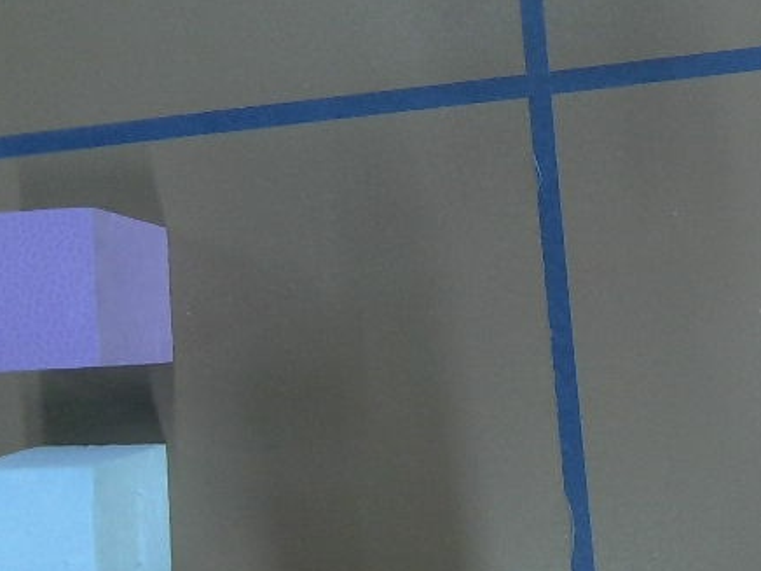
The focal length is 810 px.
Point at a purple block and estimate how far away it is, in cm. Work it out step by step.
Position in the image: (53, 288)
Opposite edges: (53, 209), (61, 368)
Apparent size = √((61 - 53)² + (368 - 209)²) = 159 px
Real size ≈ 6.0 cm
Depth = focal length × real size / apparent size = 810 × 6.0 / 159 = 30.6 cm
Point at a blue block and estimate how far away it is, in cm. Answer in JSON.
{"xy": [61, 542], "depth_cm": 30.2}
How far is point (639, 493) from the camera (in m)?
0.350
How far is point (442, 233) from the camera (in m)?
0.355
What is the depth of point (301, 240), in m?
0.359
